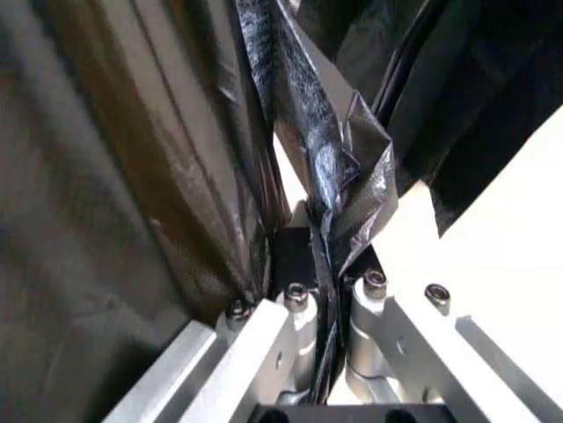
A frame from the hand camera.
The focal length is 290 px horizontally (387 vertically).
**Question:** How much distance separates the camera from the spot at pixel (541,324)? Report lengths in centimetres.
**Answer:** 23.4 cm

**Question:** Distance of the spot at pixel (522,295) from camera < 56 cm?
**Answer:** yep

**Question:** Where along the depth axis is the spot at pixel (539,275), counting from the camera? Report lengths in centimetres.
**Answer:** 23.6 cm

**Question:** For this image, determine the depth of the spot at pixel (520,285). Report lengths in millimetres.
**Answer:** 245 mm

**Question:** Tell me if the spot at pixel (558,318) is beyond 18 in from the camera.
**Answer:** nope

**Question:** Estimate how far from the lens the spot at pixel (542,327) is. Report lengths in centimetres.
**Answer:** 23.4 cm

